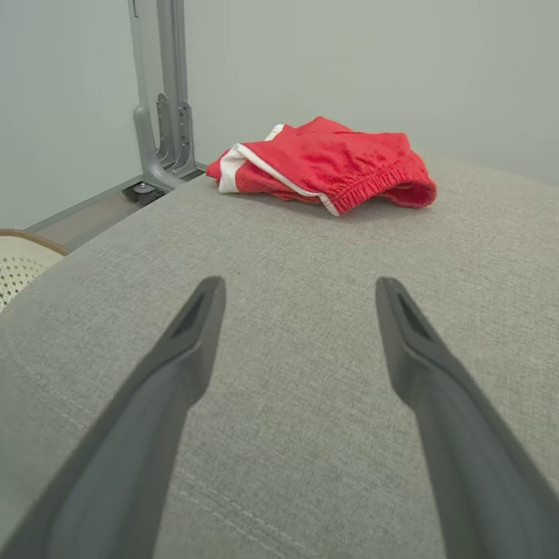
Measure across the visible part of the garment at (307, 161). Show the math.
Actual span ≈ 18.6 cm
Edge pixels: (232, 146), (436, 188)
Apparent span = √((436 - 232)² + (188 - 146)²) = 208 px
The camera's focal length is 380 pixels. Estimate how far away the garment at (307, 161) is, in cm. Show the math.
Depth = focal length · actual span / apparent span = 380 · 18.6 / 208 = 34.0 cm
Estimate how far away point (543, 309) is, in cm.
25.5
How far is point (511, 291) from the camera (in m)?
0.268
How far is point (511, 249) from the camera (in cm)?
30.7
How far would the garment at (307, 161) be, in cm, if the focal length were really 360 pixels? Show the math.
Depth = focal length · actual span / apparent span = 360 · 18.6 / 208 = 32.2 cm
